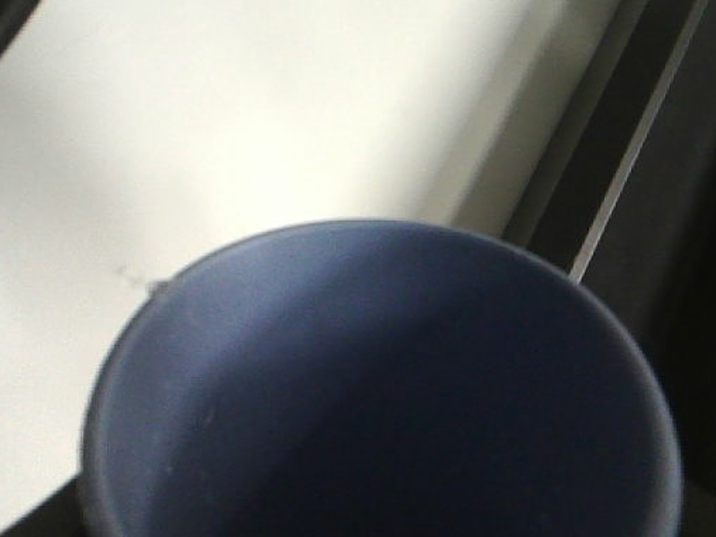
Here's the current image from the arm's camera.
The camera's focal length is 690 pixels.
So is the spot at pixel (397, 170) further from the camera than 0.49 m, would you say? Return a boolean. False
